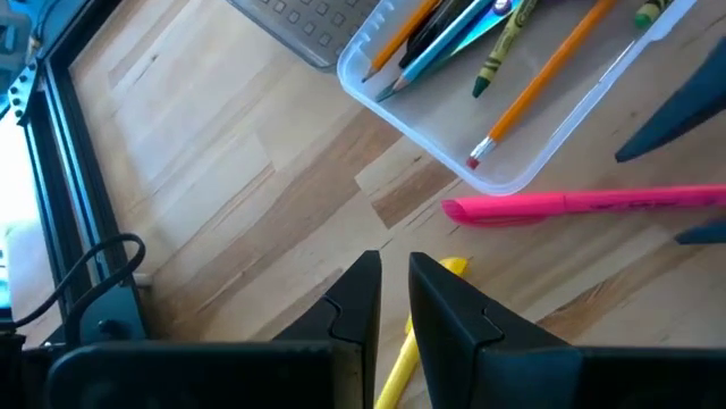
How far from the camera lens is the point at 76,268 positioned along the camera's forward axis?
0.976 ft

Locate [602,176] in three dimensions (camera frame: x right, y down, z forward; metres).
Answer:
(0.121, -0.016, 0.185)

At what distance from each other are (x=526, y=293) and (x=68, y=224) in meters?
0.426

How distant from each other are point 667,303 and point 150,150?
1.310 ft

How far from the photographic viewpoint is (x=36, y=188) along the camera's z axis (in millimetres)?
391

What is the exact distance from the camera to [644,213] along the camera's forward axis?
0.575 feet

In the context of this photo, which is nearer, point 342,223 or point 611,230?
point 611,230

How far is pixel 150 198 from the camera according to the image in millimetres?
335

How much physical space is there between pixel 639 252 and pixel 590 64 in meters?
0.101

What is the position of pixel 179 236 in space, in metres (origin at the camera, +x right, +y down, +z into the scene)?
(-0.158, 0.025, 0.310)

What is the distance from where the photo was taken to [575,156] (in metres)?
0.192

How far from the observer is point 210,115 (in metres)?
0.318

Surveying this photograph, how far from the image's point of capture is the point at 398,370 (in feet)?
0.688

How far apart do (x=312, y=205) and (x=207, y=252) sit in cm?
10.4

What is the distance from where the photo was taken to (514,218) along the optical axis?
0.654ft

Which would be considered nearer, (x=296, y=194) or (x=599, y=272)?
(x=599, y=272)

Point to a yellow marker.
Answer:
[411,343]

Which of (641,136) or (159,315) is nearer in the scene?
(641,136)
